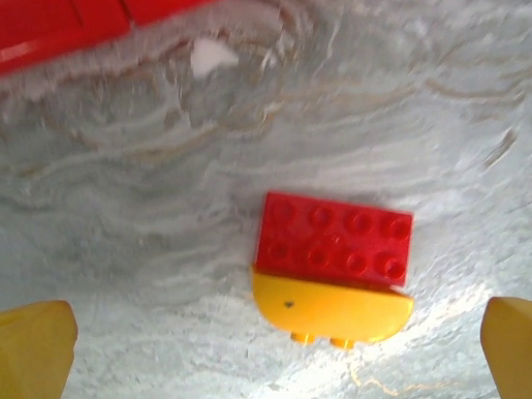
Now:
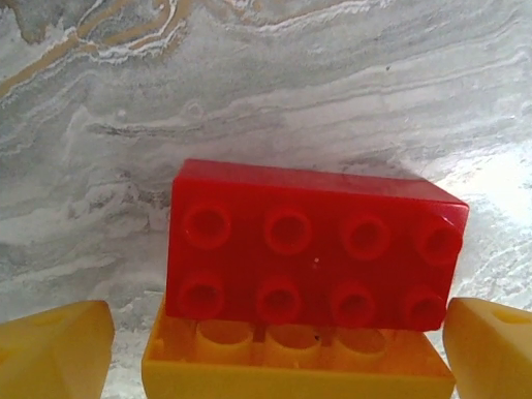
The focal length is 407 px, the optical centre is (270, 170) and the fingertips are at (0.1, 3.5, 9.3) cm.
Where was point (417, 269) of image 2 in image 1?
[390, 245]
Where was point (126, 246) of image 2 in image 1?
[227, 240]
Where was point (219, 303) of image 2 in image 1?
[288, 255]
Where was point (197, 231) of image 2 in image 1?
[278, 217]
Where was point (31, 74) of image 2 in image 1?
[191, 143]
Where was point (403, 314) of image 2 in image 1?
[384, 270]
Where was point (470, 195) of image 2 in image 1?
[419, 219]
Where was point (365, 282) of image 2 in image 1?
[363, 252]
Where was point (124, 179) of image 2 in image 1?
[231, 200]
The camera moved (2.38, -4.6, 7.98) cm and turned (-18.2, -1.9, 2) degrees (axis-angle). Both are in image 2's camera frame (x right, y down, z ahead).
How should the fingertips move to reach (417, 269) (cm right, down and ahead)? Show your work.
In image 1: (390, 245)
Lens distortion: small
Without the rotation = (390, 245) rotated by (18.2, 1.9, -2) degrees = (404, 110)
Shift in y = 110 - 269 = -159 px
Pixels from centre = 110 - 170 = -60 px
Depth = (focal length · move down - pixels from centre · move ahead) / shift = (407 · (-4.6) - (-60) · 7.98) / (-159) = (-1872.2 - (-478.8)) / (-159) = -1393.4 / (-159) = 8.8 cm
Right of the camera = (x - centre x) · depth / focal length = (417 - 270) · 8.8 / 407 = 3.2 cm
Down from the camera = (y - centre y) · depth / focal length = (269 - 170) · 8.8 / 407 = 2.1 cm
Offset = (right, down, depth) - fingertips = (3.2, 2.1, 8.8) - (0.1, 3.5, 9.3) = (3.1, -1.4, -0.5) cm
Between the fingers? maybe
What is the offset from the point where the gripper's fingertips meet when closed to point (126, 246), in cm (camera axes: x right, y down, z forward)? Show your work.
In image 1: (227, 240)
Lens distortion: small
Without the rotation = (227, 240) rotated by (18.2, 1.9, -2) degrees = (241, 111)
Shift in y = 111 - 246 = -135 px
Pixels from centre = 111 - 170 = -59 px
Depth = (focal length · move down - pixels from centre · move ahead) / shift = (407 · (-4.6) - (-59) · 7.98) / (-135) = (-1872.2 - (-470.82)) / (-135) = -1401.38 / (-135) = 10.4 cm
Right of the camera = (x - centre x) · depth / focal length = (126 - 270) · 10.4 / 407 = -3.7 cm
Down from the camera = (y - centre y) · depth / focal length = (246 - 170) · 10.4 / 407 = 1.9 cm
Offset = (right, down, depth) - fingertips = (-3.7, 1.9, 10.4) - (0.1, 3.5, 9.3) = (-3.8, -1.6, 1.1) cm
Between the fingers? no
